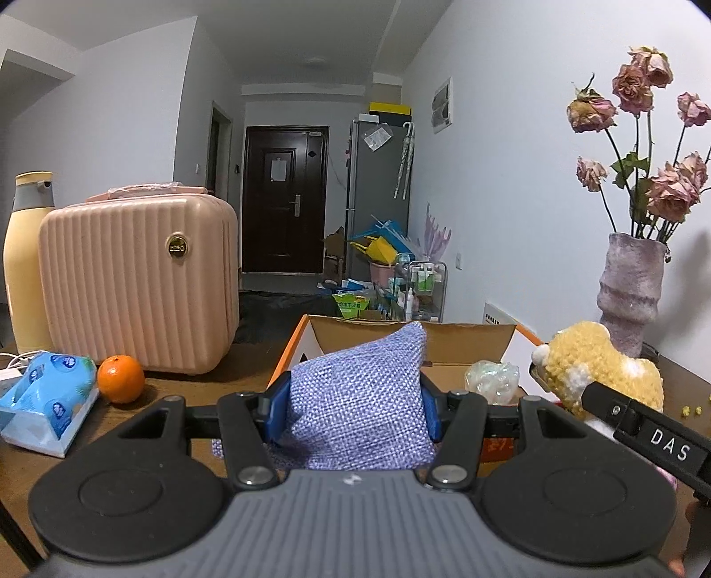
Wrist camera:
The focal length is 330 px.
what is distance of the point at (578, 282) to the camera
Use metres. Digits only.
0.871
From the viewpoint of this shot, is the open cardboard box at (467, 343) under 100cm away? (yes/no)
yes
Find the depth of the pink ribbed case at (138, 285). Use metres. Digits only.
0.350
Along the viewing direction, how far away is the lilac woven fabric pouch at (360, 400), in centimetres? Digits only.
11.8
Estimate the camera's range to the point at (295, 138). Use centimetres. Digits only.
426.6
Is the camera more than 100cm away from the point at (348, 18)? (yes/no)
yes
